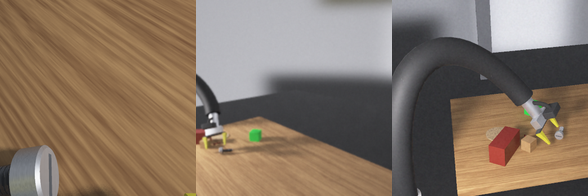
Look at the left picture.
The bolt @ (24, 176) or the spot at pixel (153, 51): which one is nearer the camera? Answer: The bolt @ (24, 176) is closest.
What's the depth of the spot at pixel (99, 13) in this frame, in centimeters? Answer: 16.9cm.
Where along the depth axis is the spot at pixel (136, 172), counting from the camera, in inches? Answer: Maybe 4.4in.
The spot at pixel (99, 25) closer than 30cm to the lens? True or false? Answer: true
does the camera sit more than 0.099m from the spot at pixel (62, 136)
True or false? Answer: true
